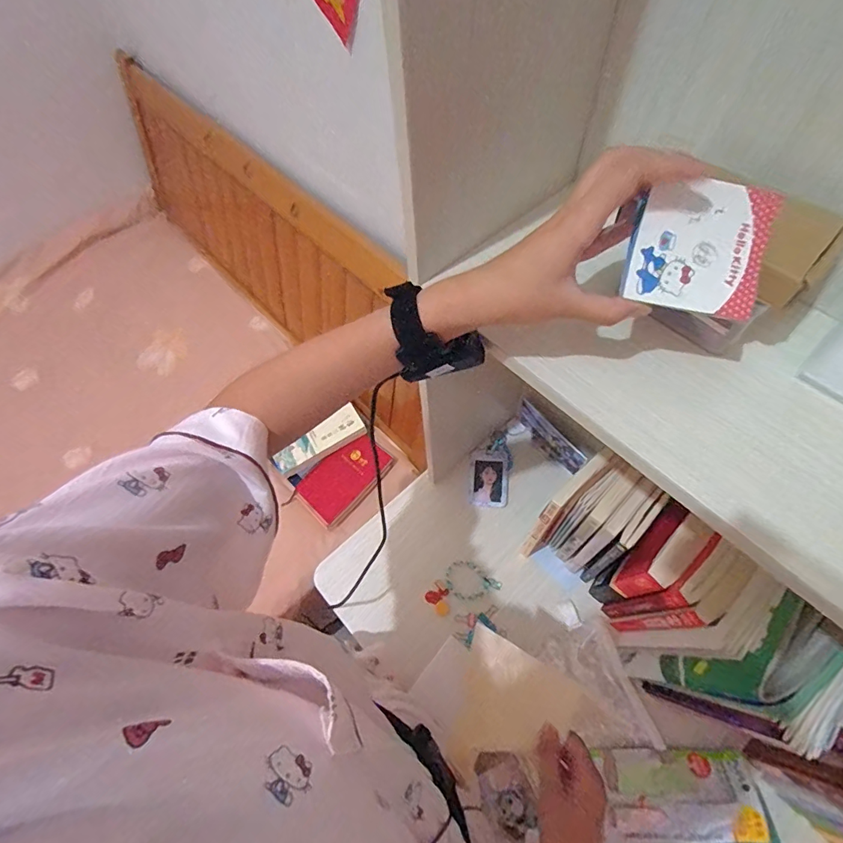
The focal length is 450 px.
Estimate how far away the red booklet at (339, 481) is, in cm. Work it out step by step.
Opposite edges: (310, 511), (377, 445)
Actual size ≈ 23.3 cm
Apparent size = √((377 − 310)² + (511 − 445)²) = 94 px
Distance from the camera = focal length × actual size ÷ apparent size = 450 × 23.3 ÷ 94 = 111.5 cm
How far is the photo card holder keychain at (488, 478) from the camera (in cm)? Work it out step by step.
Opposite edges: (491, 448), (488, 507)
Actual size ≈ 10.9 cm
Apparent size = √((491 − 488)² + (507 − 448)²) = 59 px
Distance from the camera = focal length × actual size ÷ apparent size = 450 × 10.9 ÷ 59 = 83.1 cm
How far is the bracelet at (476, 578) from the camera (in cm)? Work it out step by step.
Opposite edges: (445, 583), (501, 584)
Actual size ≈ 9.2 cm
Apparent size = √((501 − 445)² + (584 − 583)²) = 56 px
Distance from the camera = focal length × actual size ÷ apparent size = 450 × 9.2 ÷ 56 = 73.9 cm
